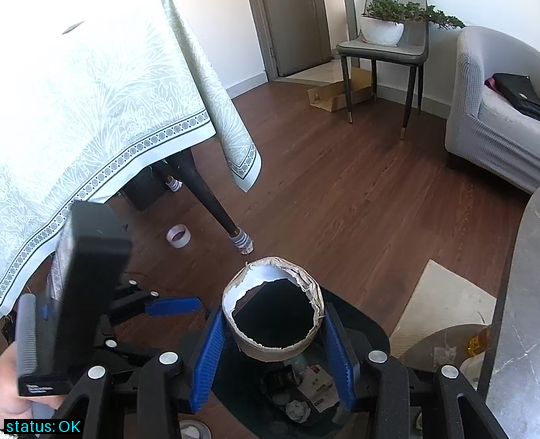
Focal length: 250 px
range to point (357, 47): 912 millimetres
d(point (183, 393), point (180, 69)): 408 millimetres
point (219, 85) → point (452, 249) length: 770 millimetres
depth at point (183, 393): 59 millimetres
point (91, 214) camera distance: 109 millimetres
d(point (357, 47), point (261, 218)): 904 millimetres
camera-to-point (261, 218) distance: 876 millimetres
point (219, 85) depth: 385 millimetres
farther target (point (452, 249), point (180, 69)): Point (452, 249)
